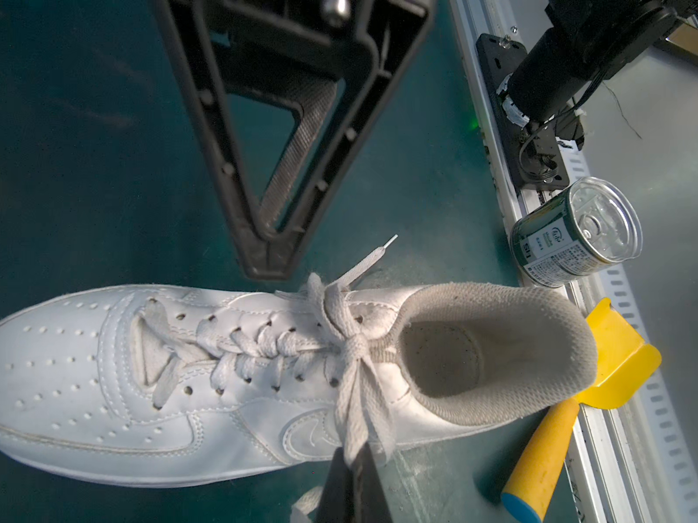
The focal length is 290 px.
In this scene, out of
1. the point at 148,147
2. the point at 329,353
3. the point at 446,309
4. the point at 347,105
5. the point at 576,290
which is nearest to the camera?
the point at 347,105

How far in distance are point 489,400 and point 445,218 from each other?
17.7cm

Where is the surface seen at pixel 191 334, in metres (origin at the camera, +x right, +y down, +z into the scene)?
(-0.066, 0.029, 0.122)

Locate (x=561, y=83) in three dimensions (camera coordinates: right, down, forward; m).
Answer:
(0.203, -0.158, 0.295)

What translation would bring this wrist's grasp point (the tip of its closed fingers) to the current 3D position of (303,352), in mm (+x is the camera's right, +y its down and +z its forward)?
(-18, -24, 26)

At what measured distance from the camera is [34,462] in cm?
11.9

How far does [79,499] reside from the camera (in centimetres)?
14.5

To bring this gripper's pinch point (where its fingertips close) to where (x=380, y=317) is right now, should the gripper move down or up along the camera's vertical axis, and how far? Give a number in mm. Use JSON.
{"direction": "up", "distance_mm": 38}

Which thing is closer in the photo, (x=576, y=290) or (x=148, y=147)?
(x=148, y=147)

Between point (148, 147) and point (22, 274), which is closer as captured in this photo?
point (22, 274)

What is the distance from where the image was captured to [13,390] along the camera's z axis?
0.380ft

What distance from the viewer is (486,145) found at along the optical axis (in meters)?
0.33

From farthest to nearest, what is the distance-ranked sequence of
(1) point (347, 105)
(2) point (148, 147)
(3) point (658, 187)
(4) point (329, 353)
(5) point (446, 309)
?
(3) point (658, 187) → (2) point (148, 147) → (5) point (446, 309) → (4) point (329, 353) → (1) point (347, 105)

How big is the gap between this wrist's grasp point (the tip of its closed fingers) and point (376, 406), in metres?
0.02

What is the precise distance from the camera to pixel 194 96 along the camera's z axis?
0.243 ft

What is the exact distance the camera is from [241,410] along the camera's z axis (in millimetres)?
122

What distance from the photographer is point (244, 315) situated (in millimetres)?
128

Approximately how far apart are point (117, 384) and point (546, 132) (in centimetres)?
42.0

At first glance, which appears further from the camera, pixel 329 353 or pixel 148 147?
pixel 148 147

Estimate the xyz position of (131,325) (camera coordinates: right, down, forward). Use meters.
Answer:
(-0.092, 0.026, 0.124)

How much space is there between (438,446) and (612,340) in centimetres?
19.3

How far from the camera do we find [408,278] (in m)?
0.24

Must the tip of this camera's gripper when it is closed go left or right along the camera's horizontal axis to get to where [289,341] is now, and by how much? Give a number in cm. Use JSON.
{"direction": "left", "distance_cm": 2.4}

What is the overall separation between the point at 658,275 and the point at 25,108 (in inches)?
23.40

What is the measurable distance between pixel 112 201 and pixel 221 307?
13.8 centimetres

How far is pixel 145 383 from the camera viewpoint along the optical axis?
11.8 centimetres
